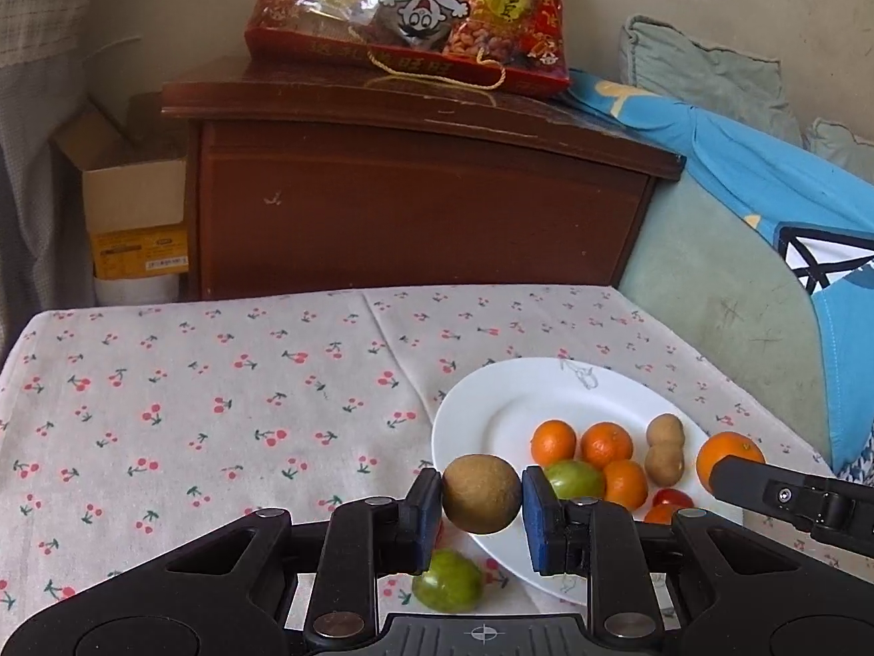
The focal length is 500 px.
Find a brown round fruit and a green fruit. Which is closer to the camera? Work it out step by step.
Brown round fruit: pixel (482, 494), depth ≈ 13.7 cm
Green fruit: pixel (449, 581), depth ≈ 19.7 cm
Depths: 13.7 < 19.7
Answer: brown round fruit
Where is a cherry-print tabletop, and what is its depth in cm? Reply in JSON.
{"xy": [152, 406], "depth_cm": 25.2}
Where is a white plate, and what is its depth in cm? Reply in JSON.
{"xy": [485, 406], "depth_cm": 31.7}
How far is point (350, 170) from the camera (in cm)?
36.8
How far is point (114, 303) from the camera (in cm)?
45.0
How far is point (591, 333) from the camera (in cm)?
44.8
